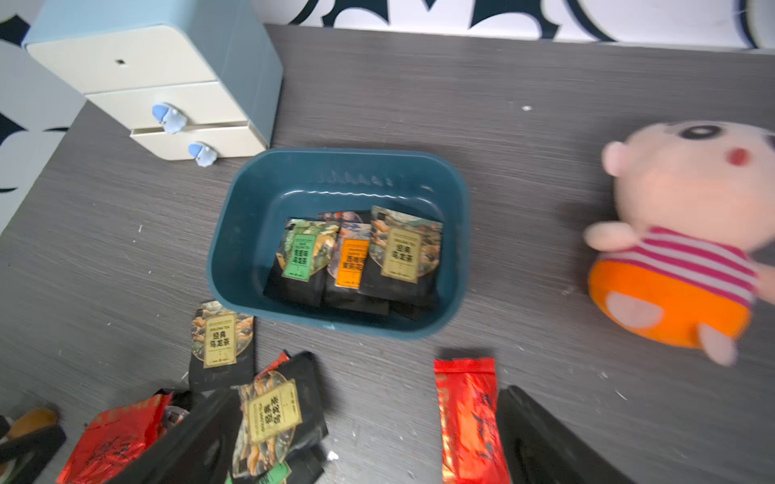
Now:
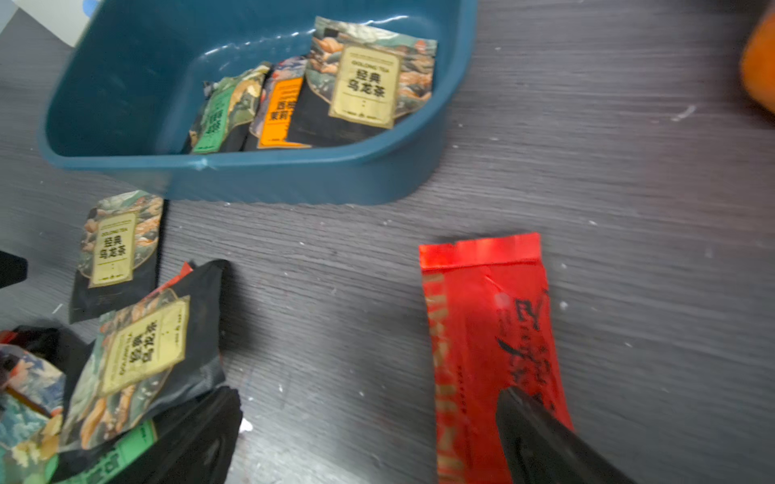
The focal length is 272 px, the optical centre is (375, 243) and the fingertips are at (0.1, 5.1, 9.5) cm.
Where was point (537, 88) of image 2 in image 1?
[497, 261]
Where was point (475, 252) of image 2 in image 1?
[462, 365]
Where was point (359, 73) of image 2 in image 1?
[398, 246]
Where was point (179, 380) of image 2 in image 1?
[304, 435]
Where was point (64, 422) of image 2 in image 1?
[233, 460]
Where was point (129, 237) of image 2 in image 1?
[231, 333]
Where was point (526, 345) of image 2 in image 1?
[485, 417]
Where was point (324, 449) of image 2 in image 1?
[382, 469]
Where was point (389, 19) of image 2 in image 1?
[412, 197]
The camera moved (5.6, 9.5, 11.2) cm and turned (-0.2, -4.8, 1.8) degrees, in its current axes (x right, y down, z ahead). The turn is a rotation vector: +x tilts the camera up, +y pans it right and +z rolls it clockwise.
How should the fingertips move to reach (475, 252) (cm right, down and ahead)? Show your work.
Match in image 1: (462, 365)
Lens distortion: small, but non-square pixels can throw off triangulation
Depth by eye ~ 12.5 cm
Right of the camera = (x - centre x) * depth / focal length = (475 - 375) * 12.5 / 272 = 4.6 cm
Down from the camera = (y - centre y) * depth / focal length = (252 - 243) * 12.5 / 272 = 0.4 cm
From the fingertips = (right, down, depth) - fingertips = (4.6, 0.4, 12.5) - (0.1, 5.1, 9.5) = (4.5, -4.7, 3.0) cm
Is that point where the fingertips would close? no
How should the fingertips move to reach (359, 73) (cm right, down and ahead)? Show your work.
Match in image 1: (398, 246)
Lens distortion: small
With the camera's turn undone = (398, 246) rotated by (0.2, 4.8, -1.8) degrees = (421, 244)
Shift in y = 244 - 73 = 171 px
Pixels from centre = 244 - 243 = 1 px
Depth = (focal length * move down - pixels from centre * move ahead) / shift = (272 * 9.5 - 1 * 11.2) / 171 = (2584 - 11.2) / 171 = 2572.8 / 171 = 15.0 cm
Right of the camera ~ -0.9 cm
Down from the camera ~ -8.8 cm
From the fingertips = (right, down, depth) - fingertips = (-0.9, -8.8, 15.0) - (0.1, 5.1, 9.5) = (-1.0, -13.9, 5.5) cm
Is that point where the fingertips would close? no
